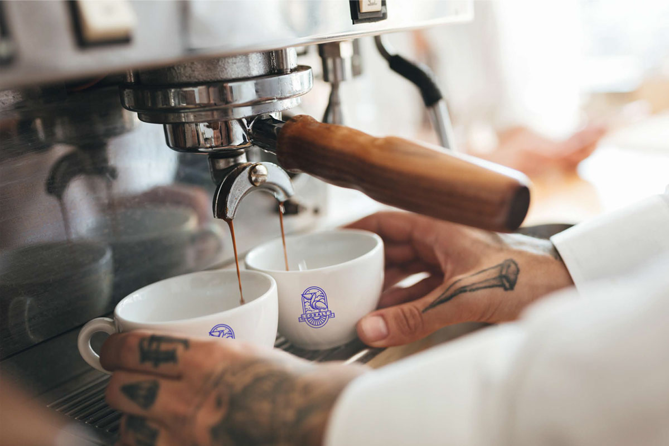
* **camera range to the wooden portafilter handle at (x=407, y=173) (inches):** 16.1
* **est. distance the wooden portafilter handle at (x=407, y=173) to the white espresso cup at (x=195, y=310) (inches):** 8.1
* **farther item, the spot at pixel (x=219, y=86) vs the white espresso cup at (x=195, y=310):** white espresso cup at (x=195, y=310)
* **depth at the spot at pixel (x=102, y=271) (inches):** 21.7
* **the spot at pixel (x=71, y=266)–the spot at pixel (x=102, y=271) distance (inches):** 0.9
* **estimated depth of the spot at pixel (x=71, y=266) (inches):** 21.1
